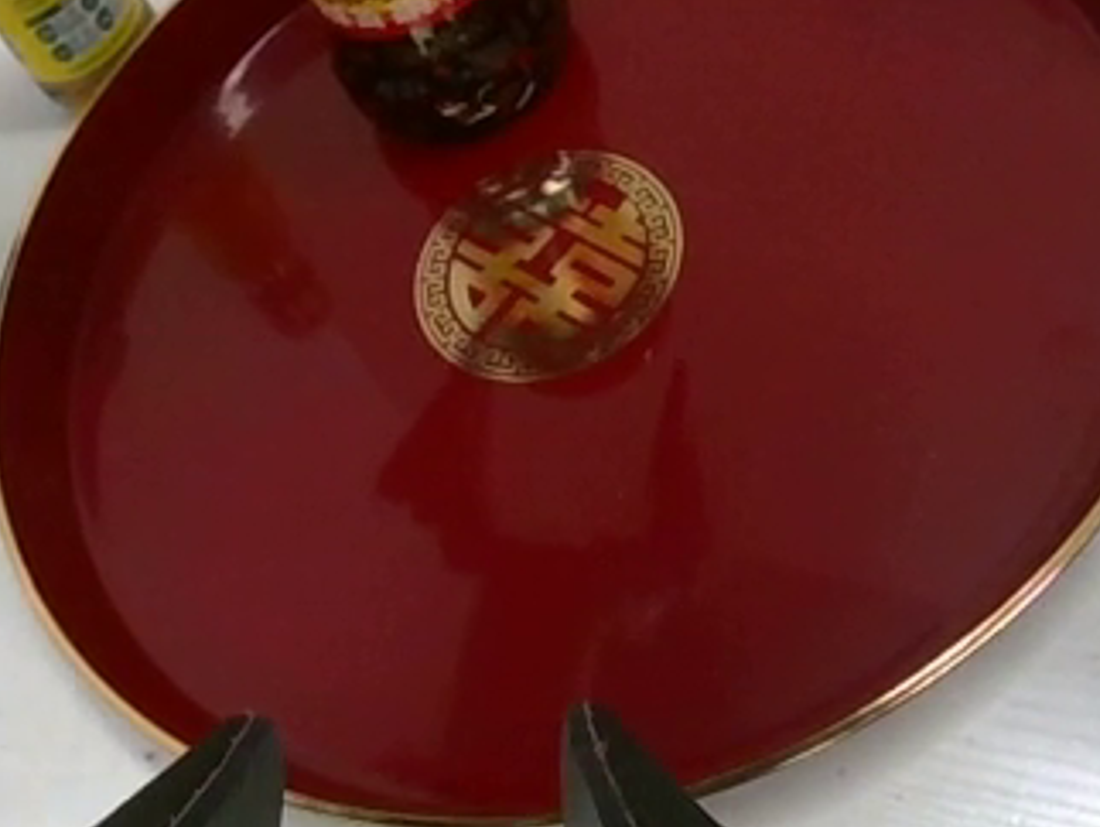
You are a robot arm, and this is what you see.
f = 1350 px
(1) open gripper how much for the gold emblem at (538, 278)?
Solution: About 6.8 centimeters, judging by the image.
(2) Along the viewing direction, how far away is the gold emblem at (538, 278)?
Solution: Roughly 33.9 centimeters.
(3) I'd like the distance from the camera to the tray at (886, 124).
Solution: 32.3 centimeters.
